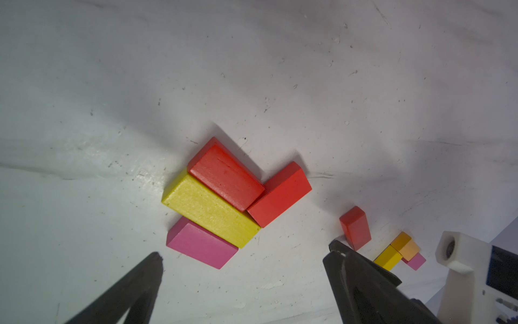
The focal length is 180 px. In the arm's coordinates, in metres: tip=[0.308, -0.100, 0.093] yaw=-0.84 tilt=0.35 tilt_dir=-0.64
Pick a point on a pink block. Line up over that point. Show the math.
Pink block: pixel (189, 239)
Where the gripper would land: (229, 195)
Gap right in the image ~ -0.036 m
Gap up in the image ~ -0.032 m
Image right, in the arm's axes = (cos(yaw), sin(yaw)) = (cos(-0.84), sin(-0.84)) = (0.667, -0.745)
Image up, in the arm's axes = (-sin(yaw), cos(yaw)) = (0.745, 0.667)
Move = gap right * image right + gap up * image up = -0.036 * (0.667, -0.745) + (-0.032) * (0.745, 0.667) = (-0.048, 0.005) m
New position = tip + move = (0.308, -0.100) + (-0.048, 0.005) = (0.260, -0.095) m
Length of the move = sqrt((-0.048)**2 + 0.005**2) = 0.048 m
Lined up already (within 0.02 m)? 0.048 >= 0.02, so no
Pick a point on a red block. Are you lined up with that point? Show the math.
Red block: pixel (214, 166)
Where the gripper would land: (229, 195)
Gap right in the image ~ -0.010 m
Gap up in the image ~ 0.026 m
Image right, in the arm's axes = (cos(yaw), sin(yaw)) = (cos(-0.84), sin(-0.84)) = (0.667, -0.745)
Image up, in the arm's axes = (-sin(yaw), cos(yaw)) = (0.745, 0.667)
Move = gap right * image right + gap up * image up = -0.010 * (0.667, -0.745) + 0.026 * (0.745, 0.667) = (0.013, 0.025) m
New position = tip + move = (0.308, -0.100) + (0.013, 0.025) = (0.321, -0.075) m
Length of the move = sqrt(0.013**2 + 0.025**2) = 0.028 m
Lined up (within 0.02 m)? 0.028 >= 0.02, so no
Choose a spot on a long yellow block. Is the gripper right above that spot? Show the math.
Long yellow block: pixel (191, 199)
Where the gripper would land: (229, 195)
Gap right in the image ~ -0.029 m
Gap up in the image ~ 0.003 m
Image right, in the arm's axes = (cos(yaw), sin(yaw)) = (cos(-0.84), sin(-0.84)) = (0.667, -0.745)
Image up, in the arm's axes = (-sin(yaw), cos(yaw)) = (0.745, 0.667)
Move = gap right * image right + gap up * image up = -0.029 * (0.667, -0.745) + 0.003 * (0.745, 0.667) = (-0.017, 0.024) m
New position = tip + move = (0.308, -0.100) + (-0.017, 0.024) = (0.291, -0.076) m
Length of the move = sqrt((-0.017)**2 + 0.024**2) = 0.029 m
Lined up (within 0.02 m)? 0.029 >= 0.02, so no
